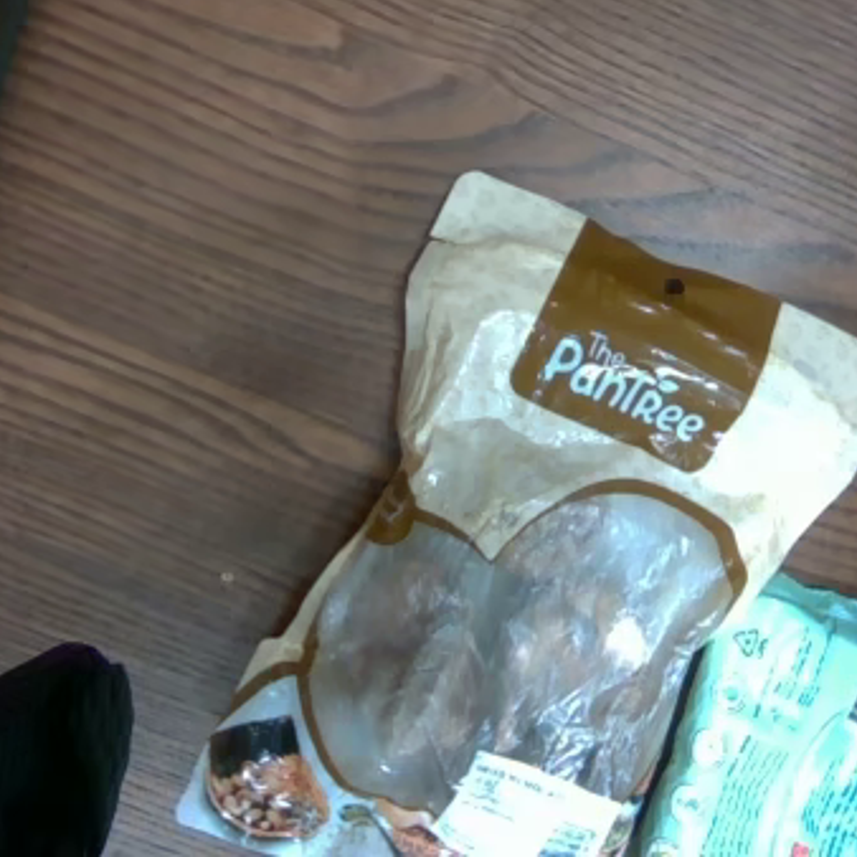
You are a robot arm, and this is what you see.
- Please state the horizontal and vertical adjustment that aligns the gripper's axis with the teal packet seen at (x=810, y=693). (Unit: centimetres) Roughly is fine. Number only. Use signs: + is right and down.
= 10, 13
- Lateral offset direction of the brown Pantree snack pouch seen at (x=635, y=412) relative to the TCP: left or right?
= right
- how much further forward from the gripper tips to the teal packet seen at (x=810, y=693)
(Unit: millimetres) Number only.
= 129
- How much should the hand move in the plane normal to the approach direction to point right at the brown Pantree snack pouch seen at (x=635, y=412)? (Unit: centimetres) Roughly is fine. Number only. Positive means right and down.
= 4, 4
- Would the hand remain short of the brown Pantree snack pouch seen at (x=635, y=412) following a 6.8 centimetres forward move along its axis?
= Yep.
